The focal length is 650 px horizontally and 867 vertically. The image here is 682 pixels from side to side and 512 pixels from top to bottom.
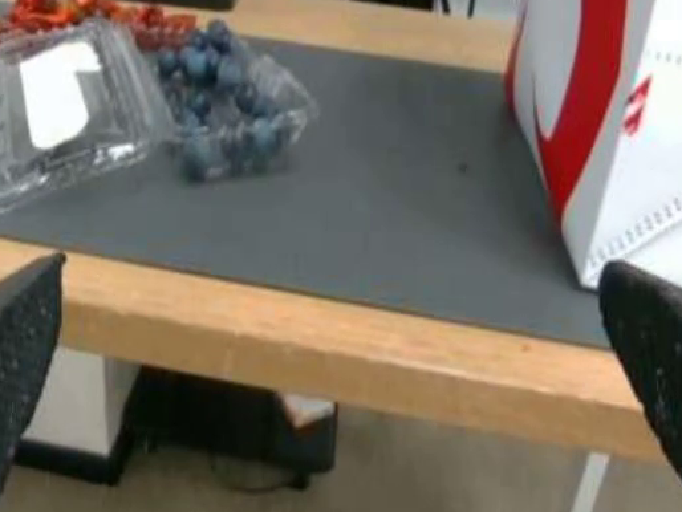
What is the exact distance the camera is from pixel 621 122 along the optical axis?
1.068 feet

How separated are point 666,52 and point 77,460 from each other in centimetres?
117.2

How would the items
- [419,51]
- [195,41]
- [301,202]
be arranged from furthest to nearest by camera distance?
[419,51] > [195,41] > [301,202]

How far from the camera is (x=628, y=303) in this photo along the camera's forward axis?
12.1 centimetres

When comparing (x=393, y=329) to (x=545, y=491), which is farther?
(x=545, y=491)

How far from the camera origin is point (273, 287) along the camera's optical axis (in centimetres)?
31.1

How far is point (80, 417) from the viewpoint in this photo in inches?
46.44

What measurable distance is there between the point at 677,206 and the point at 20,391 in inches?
12.61

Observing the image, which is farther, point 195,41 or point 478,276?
point 195,41

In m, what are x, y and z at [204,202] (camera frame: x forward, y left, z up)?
(0.367, 0.079, 0.023)

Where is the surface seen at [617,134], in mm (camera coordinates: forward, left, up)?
(327, -134, 44)

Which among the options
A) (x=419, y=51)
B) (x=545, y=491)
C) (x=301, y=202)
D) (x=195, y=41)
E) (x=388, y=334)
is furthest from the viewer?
(x=545, y=491)

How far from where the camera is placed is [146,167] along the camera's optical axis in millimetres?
389

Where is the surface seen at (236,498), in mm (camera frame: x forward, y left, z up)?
(1239, 205, -354)

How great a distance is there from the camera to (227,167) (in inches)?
15.56

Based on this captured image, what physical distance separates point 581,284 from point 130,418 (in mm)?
1095

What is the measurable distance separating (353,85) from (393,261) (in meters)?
0.25

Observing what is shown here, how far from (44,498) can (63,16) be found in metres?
0.85

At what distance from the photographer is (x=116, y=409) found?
1.22 metres

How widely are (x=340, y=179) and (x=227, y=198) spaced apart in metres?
0.08

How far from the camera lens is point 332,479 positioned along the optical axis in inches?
51.77

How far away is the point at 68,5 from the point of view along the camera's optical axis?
0.58 meters

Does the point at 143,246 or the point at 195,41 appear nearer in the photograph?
the point at 143,246
